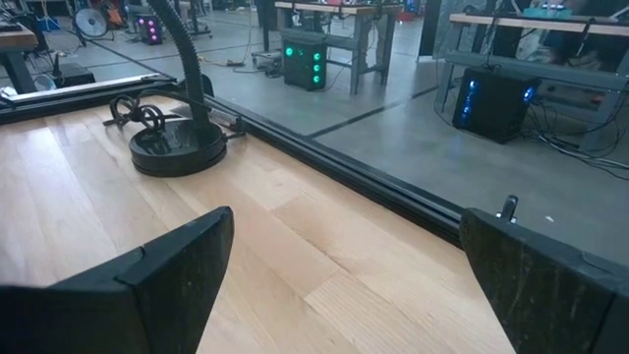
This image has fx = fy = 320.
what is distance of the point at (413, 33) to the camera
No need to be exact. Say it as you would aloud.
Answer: fifteen feet
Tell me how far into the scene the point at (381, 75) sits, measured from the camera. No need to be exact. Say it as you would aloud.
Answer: thirteen feet
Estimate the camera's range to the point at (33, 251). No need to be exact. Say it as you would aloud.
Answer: one foot
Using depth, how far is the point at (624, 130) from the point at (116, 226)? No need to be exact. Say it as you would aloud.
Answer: eleven feet
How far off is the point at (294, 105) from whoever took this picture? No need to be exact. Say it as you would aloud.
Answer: ten feet
